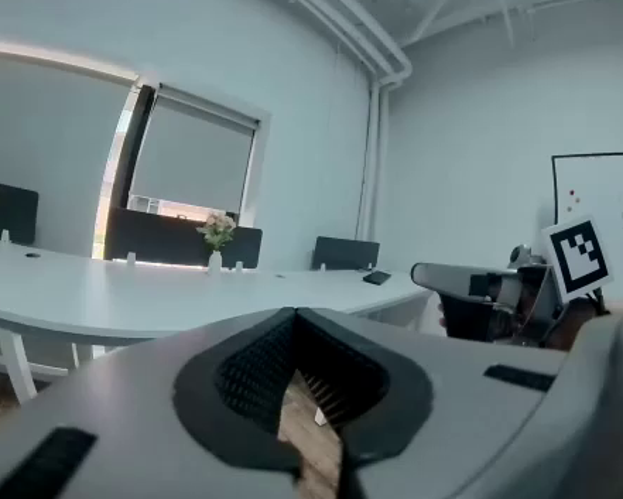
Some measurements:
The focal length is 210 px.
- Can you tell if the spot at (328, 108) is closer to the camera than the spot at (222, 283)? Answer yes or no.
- No.
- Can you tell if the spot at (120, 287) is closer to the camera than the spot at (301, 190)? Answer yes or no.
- Yes.
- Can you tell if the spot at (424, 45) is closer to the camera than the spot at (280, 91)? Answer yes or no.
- No.
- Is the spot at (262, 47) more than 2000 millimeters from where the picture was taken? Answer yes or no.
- No.
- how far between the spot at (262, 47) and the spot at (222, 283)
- Roughly 1511 millimeters.
